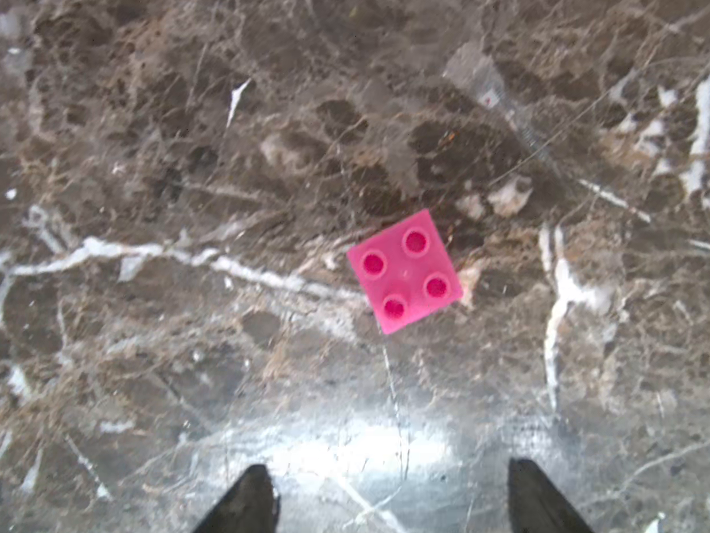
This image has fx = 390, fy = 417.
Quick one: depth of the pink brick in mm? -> 135 millimeters
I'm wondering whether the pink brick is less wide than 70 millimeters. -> yes
